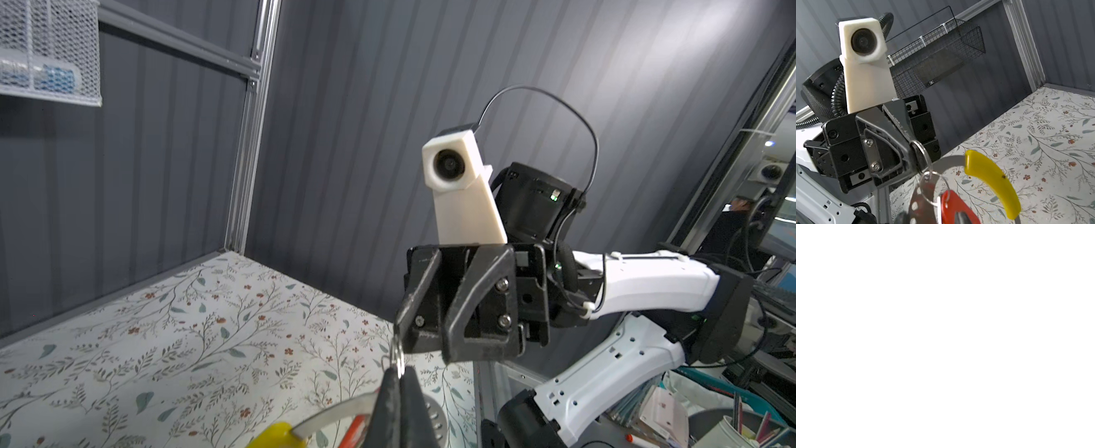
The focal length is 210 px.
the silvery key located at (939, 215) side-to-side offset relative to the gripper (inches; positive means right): +0.2
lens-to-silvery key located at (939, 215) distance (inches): 4.1
